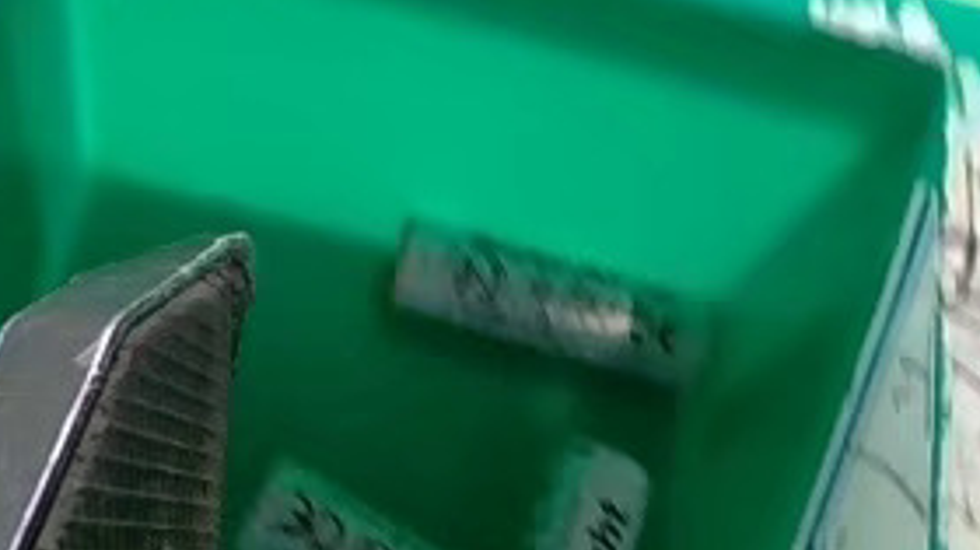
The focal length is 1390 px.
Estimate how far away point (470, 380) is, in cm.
20.7
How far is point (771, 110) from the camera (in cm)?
16.8
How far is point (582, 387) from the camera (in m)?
0.211
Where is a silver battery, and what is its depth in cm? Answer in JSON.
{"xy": [586, 313], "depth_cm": 20.7}
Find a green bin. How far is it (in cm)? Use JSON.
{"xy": [166, 15], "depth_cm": 17.2}
